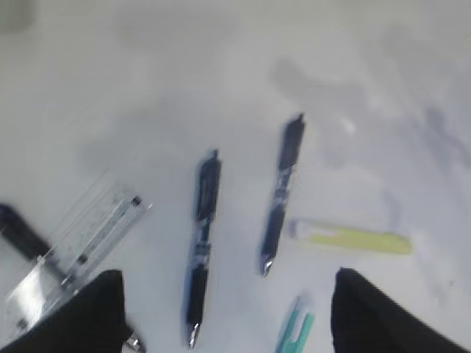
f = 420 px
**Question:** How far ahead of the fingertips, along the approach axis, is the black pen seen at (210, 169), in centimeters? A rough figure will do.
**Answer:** 21 cm.

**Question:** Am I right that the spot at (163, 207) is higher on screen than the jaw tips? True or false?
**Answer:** True.

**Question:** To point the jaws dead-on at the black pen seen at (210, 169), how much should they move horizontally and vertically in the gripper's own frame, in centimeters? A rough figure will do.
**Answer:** Left by 1 cm, down by 3 cm.

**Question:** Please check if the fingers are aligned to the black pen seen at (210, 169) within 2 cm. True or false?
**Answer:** False.

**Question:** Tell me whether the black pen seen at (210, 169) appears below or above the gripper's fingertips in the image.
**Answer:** Above.

